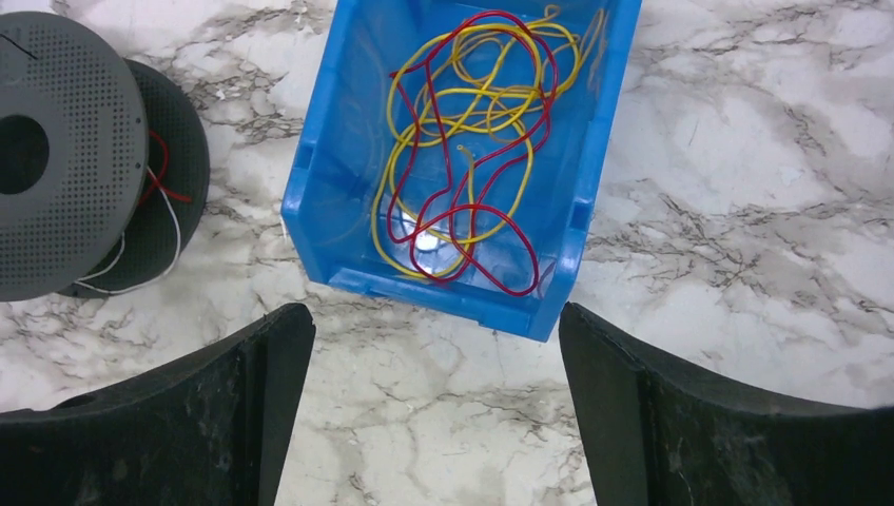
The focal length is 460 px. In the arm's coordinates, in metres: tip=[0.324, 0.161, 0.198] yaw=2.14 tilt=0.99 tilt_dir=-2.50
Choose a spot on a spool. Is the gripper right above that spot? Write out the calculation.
Spool: pixel (84, 100)
Spot straight below the gripper: (465, 310)
Gap right in the image ≈ -0.250 m
Gap up in the image ≈ 0.141 m
Image right, in the arm's axes = (cos(yaw), sin(yaw)) = (cos(2.14), sin(2.14)) = (-0.539, 0.842)
Image up, in the arm's axes = (-sin(yaw), cos(yaw)) = (-0.842, -0.539)
Move = gap right × image right + gap up × image up = -0.250 × (-0.539, 0.842) + 0.141 × (-0.842, -0.539) = (0.016, -0.286) m
Target = tip + move = (0.324, 0.161) + (0.016, -0.286) = (0.340, -0.125) m
Length of the move = √(0.016² + (-0.286)²) = 0.286 m
Lined up (within 0.02 m)? 0.286 ≥ 0.02, so no
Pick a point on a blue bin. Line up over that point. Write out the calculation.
Blue bin: pixel (383, 28)
Spot straight below the gripper: (465, 310)
Gap right in the image ≈ -0.046 m
Gap up in the image ≈ 0.172 m
Image right, in the arm's axes = (cos(yaw), sin(yaw)) = (cos(2.14), sin(2.14)) = (-0.539, 0.842)
Image up, in the arm's axes = (-sin(yaw), cos(yaw)) = (-0.842, -0.539)
Move = gap right × image right + gap up × image up = -0.046 × (-0.539, 0.842) + 0.172 × (-0.842, -0.539) = (-0.120, -0.131) m
Target = tip + move = (0.324, 0.161) + (-0.120, -0.131) = (0.204, 0.030) m
Length of the move = √((-0.120)² + (-0.131)²) = 0.178 m
Lined up to begin with (within 0.02 m)? 0.178 ≥ 0.02, so no
